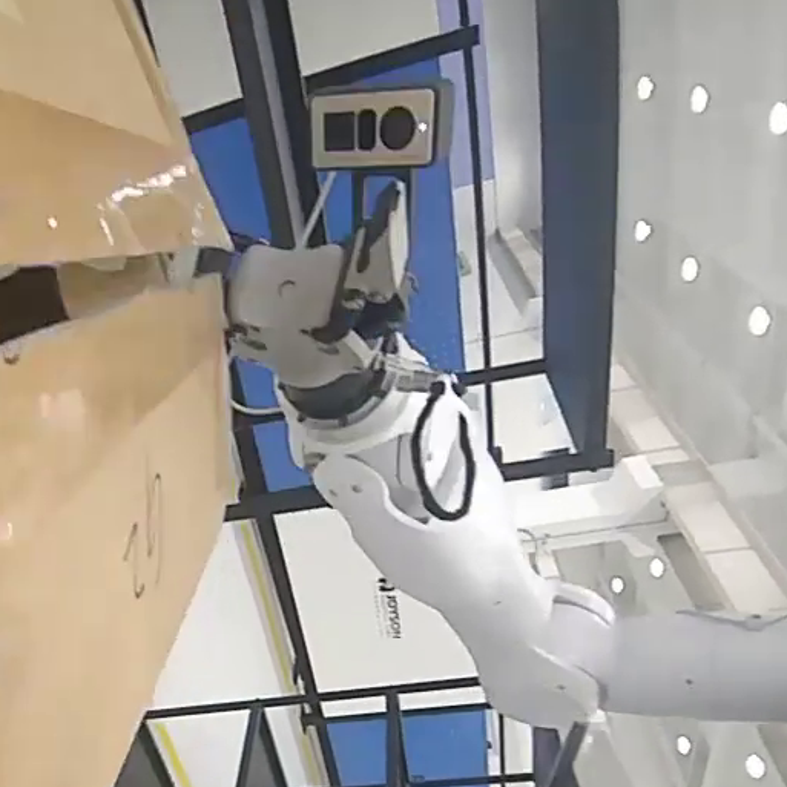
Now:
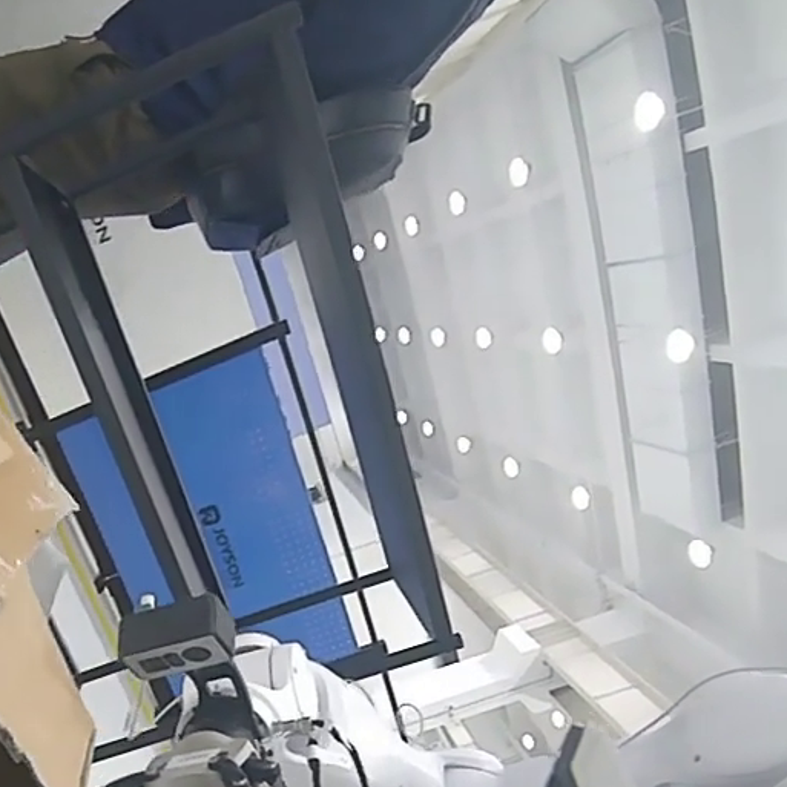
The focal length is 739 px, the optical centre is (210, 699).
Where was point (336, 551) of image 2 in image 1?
[473, 335]
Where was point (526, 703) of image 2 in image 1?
[629, 544]
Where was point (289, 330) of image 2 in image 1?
[478, 41]
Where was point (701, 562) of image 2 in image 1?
out of view
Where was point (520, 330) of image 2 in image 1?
[746, 98]
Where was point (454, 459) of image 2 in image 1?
[624, 248]
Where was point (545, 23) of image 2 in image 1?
out of view
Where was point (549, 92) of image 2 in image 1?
out of view
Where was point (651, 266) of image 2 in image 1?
out of view
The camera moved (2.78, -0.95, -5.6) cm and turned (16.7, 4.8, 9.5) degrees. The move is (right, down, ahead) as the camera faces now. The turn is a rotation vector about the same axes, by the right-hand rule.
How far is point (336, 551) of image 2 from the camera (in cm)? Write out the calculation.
Same point in image 1: (473, 335)
Lens distortion: small
Corrected for the turn = (473, 335) rotated by (-16.7, -4.8, -9.5) degrees = (345, 551)
Disparity in x = 345 - 336 = 9 px, too small to triangulate
Depth: about 317.9 cm
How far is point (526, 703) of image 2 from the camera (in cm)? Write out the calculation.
Same point in image 1: (629, 544)
Lens distortion: too large to triangulate
Depth: about 630.9 cm
